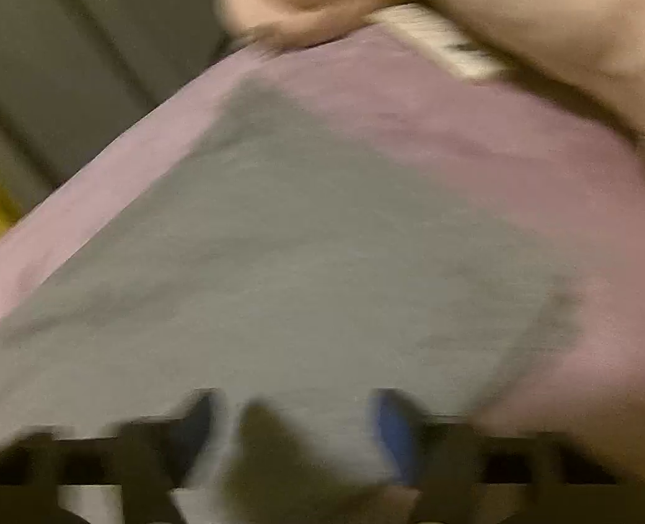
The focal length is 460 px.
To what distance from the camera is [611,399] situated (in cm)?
13.5

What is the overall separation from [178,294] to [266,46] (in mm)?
326

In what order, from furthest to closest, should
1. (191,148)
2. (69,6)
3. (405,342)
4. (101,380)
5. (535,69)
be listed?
(69,6) > (191,148) > (535,69) > (101,380) > (405,342)

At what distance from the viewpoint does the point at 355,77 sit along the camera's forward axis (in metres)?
0.346

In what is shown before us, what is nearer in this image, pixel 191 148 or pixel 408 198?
pixel 408 198

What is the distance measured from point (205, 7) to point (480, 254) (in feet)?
4.209

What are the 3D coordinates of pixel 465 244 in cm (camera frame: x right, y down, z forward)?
(6.4, -0.8, 19.9)

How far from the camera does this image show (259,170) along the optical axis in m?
0.299

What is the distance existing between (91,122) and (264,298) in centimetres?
114.9

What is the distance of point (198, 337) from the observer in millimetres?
217

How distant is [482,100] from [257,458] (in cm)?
24.4

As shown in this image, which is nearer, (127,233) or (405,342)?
(405,342)

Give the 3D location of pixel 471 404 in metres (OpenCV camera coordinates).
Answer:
(0.054, 0.050, 0.155)

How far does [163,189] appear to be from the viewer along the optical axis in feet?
1.102

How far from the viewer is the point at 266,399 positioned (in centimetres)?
18.1

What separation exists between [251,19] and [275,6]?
1.41 inches

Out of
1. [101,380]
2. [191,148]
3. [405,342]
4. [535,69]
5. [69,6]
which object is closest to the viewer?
[405,342]

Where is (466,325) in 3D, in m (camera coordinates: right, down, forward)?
(0.057, 0.024, 0.174)

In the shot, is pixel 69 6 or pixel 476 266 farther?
pixel 69 6

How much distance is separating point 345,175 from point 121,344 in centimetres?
15.8

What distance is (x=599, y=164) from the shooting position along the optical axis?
204 millimetres

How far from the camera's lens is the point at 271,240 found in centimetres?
24.7

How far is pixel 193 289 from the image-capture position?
242mm
